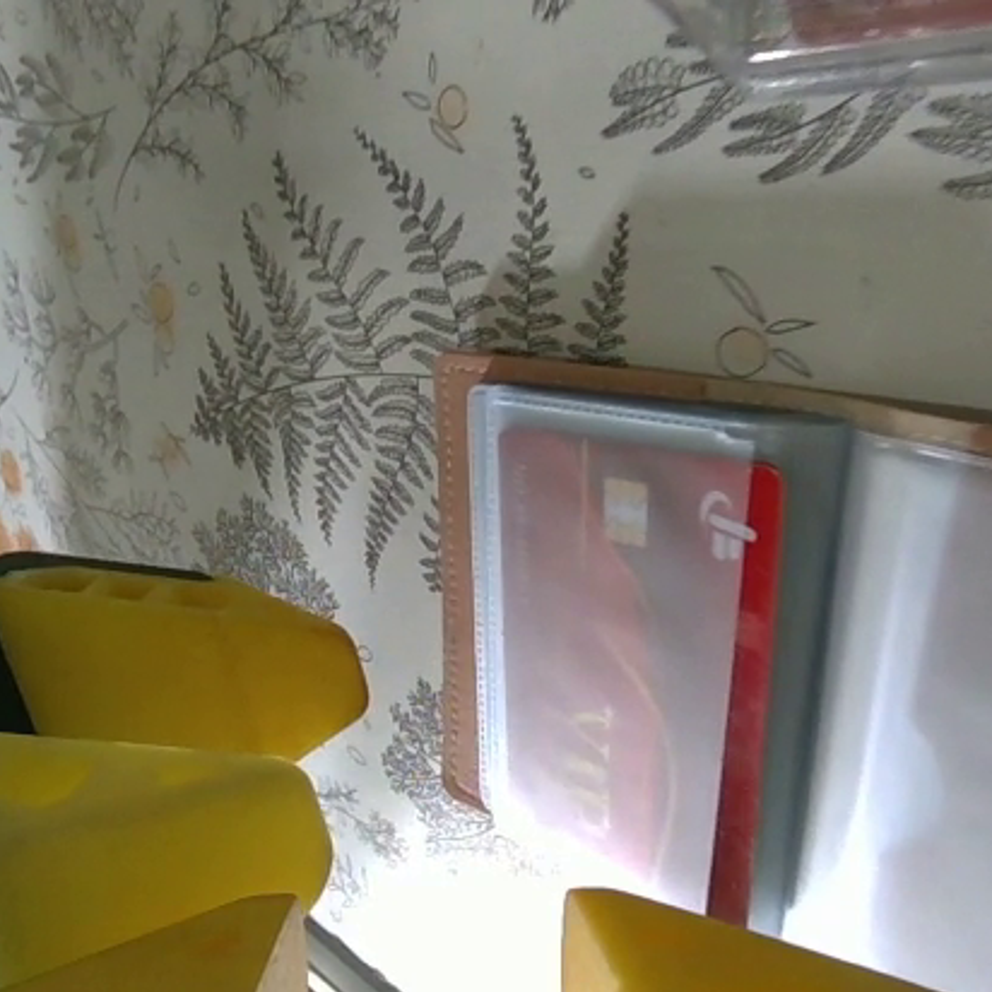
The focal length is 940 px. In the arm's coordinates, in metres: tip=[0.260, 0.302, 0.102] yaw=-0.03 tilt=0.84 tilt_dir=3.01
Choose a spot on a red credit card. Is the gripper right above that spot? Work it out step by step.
Red credit card: pixel (639, 552)
Spot straight below the gripper: (806, 686)
Gap right in the picture ~ -0.029 m
Gap up in the picture ~ 0.014 m
Picture right, in the arm's axes = (cos(yaw), sin(yaw)) = (cos(-0.03), sin(-0.03)) = (1.000, -0.030)
Picture up, in the arm's axes = (-sin(yaw), cos(yaw)) = (0.030, 1.000)
Move = gap right * picture right + gap up * picture up = -0.029 * (1.000, -0.030) + 0.014 * (0.030, 1.000) = (-0.029, 0.015) m
New position = tip + move = (0.260, 0.302) + (-0.029, 0.015) = (0.231, 0.317) m
Length of the move = sqrt((-0.029)**2 + 0.015**2) = 0.033 m
Lined up (within 0.02 m)? 0.033 >= 0.02, so no
